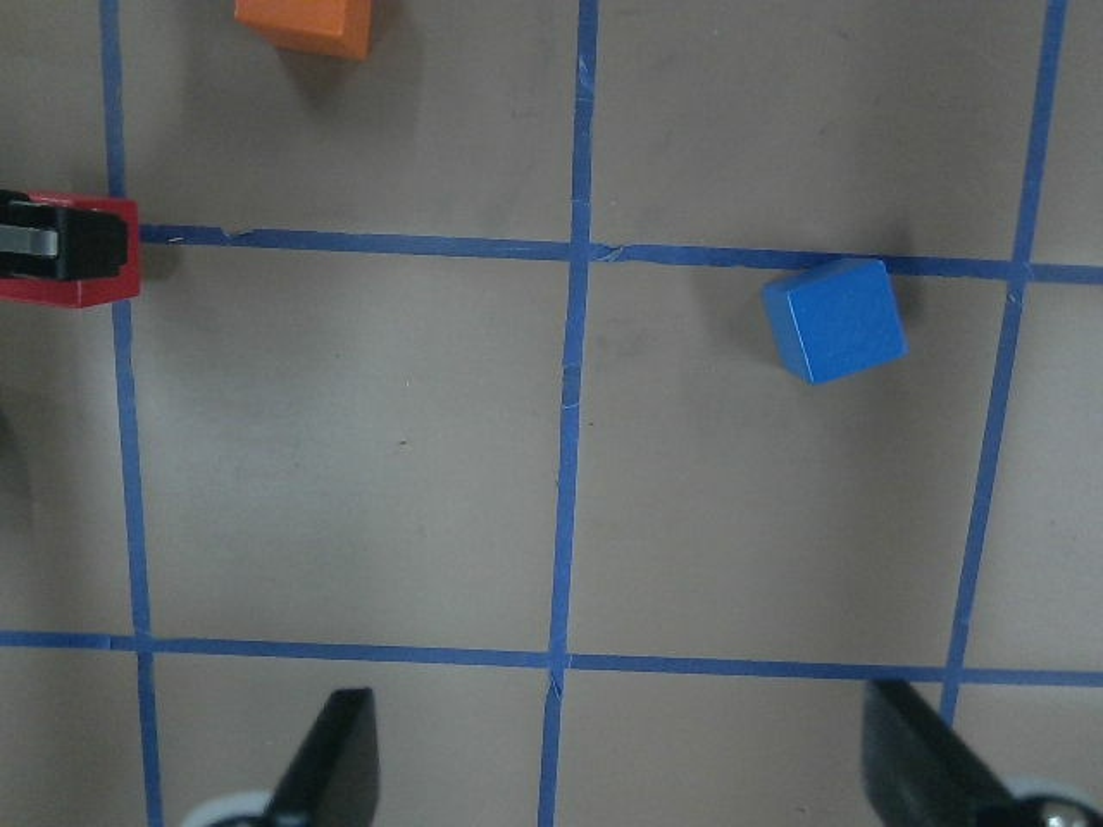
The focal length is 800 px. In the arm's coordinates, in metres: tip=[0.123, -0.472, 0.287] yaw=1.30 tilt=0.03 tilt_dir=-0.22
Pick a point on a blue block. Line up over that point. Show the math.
Blue block: pixel (836, 321)
Where the gripper would land: (576, 445)
Error right in the image ≈ 0.124 m
Error up in the image ≈ 0.068 m
Image right, in the arm's axes = (cos(yaw), sin(yaw)) = (cos(1.30), sin(1.30)) = (0.267, 0.964)
Image up, in the arm's axes = (-sin(yaw), cos(yaw)) = (-0.964, 0.267)
Move = error right × image right + error up × image up = 0.124 × (0.267, 0.964) + 0.068 × (-0.964, 0.267) = (-0.032, 0.138) m
New position = tip + move = (0.123, -0.472) + (-0.032, 0.138) = (0.091, -0.334) m
Distance to move = √((-0.032)² + 0.138²) = 0.142 m
Lined up to begin with (within 0.02 m)? 0.142 ≥ 0.02, so no
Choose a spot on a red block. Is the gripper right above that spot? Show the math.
Red block: pixel (90, 293)
Where the gripper would land: (576, 445)
Error right in the image ≈ -0.220 m
Error up in the image ≈ 0.087 m
Image right, in the arm's axes = (cos(yaw), sin(yaw)) = (cos(1.30), sin(1.30)) = (0.267, 0.964)
Image up, in the arm's axes = (-sin(yaw), cos(yaw)) = (-0.964, 0.267)
Move = error right × image right + error up × image up = -0.220 × (0.267, 0.964) + 0.087 × (-0.964, 0.267) = (-0.143, -0.189) m
New position = tip + move = (0.123, -0.472) + (-0.143, -0.189) = (-0.020, -0.661) m
Distance to move = √((-0.143)² + (-0.189)²) = 0.237 m
Lined up (within 0.02 m)? 0.237 ≥ 0.02, so no
